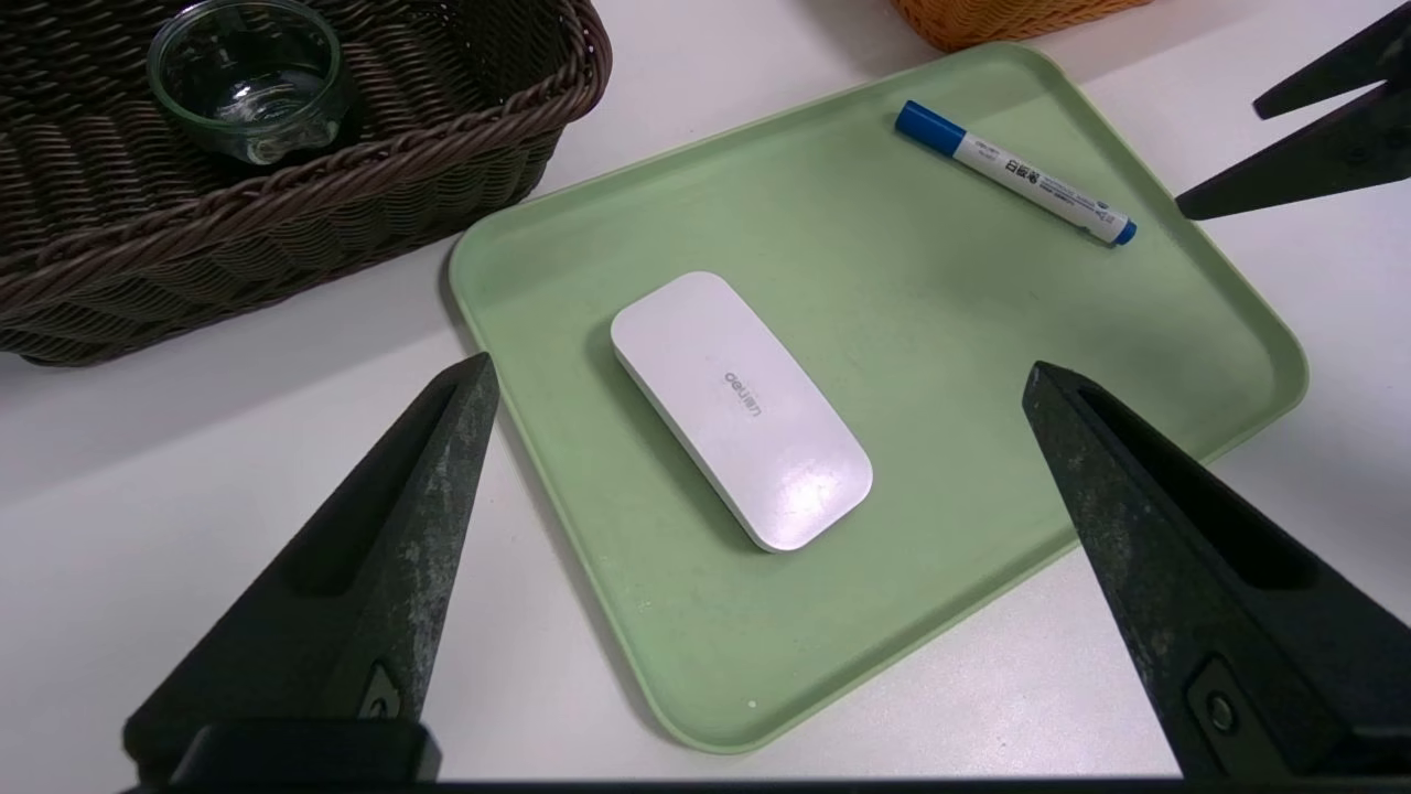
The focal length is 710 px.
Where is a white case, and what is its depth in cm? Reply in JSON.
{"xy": [762, 431], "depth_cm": 29.6}
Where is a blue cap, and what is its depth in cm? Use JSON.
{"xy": [923, 125], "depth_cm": 39.6}
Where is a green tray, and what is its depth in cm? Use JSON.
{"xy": [923, 285], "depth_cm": 37.0}
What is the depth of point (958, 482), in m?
0.330
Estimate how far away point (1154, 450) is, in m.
0.095
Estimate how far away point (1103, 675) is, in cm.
30.5
